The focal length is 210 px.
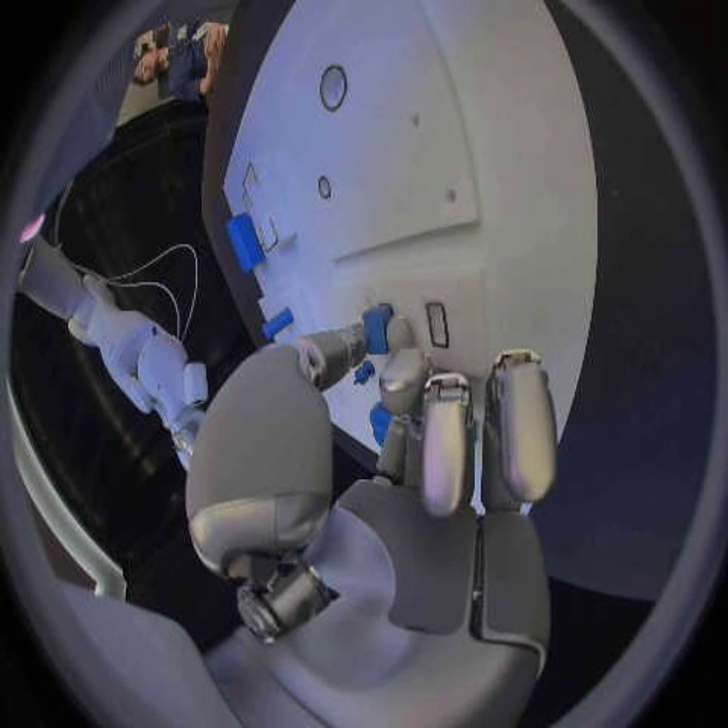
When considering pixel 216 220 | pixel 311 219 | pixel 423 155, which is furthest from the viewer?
pixel 216 220

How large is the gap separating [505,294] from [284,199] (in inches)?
6.62

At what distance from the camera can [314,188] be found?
117 mm

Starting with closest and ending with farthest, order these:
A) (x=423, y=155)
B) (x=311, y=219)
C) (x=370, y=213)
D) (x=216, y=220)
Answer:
(x=423, y=155), (x=370, y=213), (x=311, y=219), (x=216, y=220)

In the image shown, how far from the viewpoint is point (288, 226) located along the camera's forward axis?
0.158 metres

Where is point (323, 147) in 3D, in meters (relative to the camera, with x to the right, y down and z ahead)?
(-0.026, -0.104, 0.095)

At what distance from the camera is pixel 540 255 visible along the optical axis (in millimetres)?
62

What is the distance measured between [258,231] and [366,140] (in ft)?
0.635

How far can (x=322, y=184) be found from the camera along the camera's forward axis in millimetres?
111

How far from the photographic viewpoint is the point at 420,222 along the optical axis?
0.086 meters

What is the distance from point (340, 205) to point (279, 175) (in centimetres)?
7.0

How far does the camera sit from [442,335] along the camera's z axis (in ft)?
0.365

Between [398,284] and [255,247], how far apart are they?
207 millimetres

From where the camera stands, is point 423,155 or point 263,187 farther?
point 263,187

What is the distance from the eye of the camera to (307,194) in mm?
124

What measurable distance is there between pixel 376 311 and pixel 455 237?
0.058 metres

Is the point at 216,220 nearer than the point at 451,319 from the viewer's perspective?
No

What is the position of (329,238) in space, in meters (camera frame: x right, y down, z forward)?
(-0.027, -0.072, 0.135)

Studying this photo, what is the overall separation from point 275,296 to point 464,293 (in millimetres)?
246

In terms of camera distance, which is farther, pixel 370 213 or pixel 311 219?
pixel 311 219

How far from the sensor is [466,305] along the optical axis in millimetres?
93

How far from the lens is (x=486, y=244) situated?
0.252 feet

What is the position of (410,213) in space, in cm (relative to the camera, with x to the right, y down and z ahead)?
(2.1, -5.8, 8.7)
